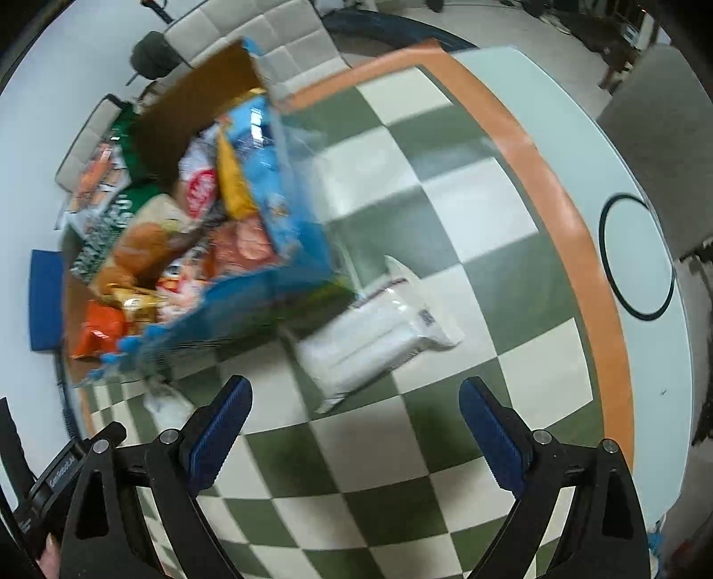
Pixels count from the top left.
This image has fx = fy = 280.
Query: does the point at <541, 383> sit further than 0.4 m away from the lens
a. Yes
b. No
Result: b. No
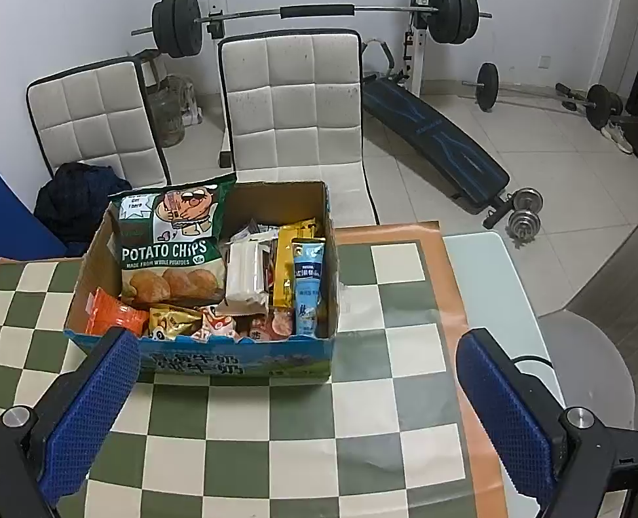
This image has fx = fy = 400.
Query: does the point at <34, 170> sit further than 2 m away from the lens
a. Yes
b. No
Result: b. No
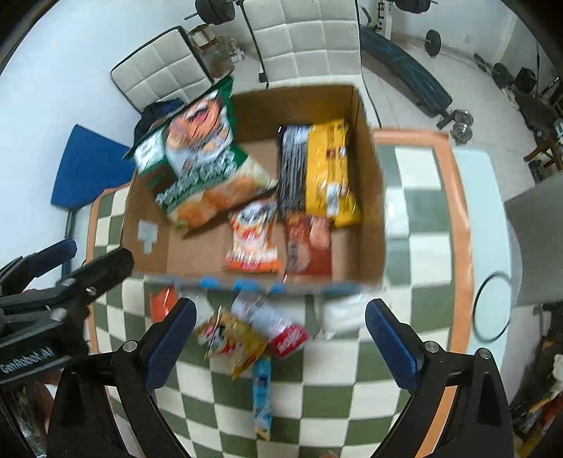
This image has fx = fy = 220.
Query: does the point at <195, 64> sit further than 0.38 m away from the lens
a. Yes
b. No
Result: a. Yes
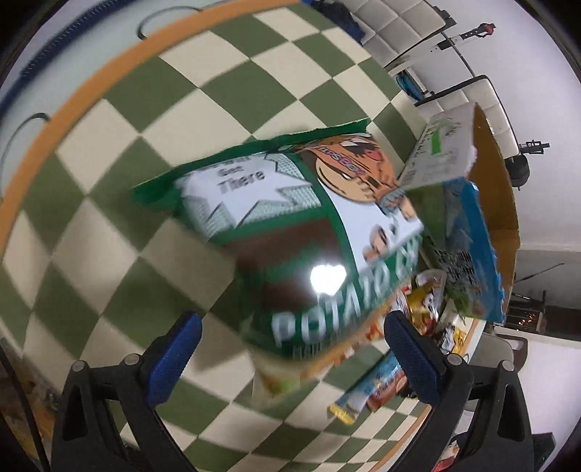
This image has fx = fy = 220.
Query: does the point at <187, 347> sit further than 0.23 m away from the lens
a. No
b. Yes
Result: a. No
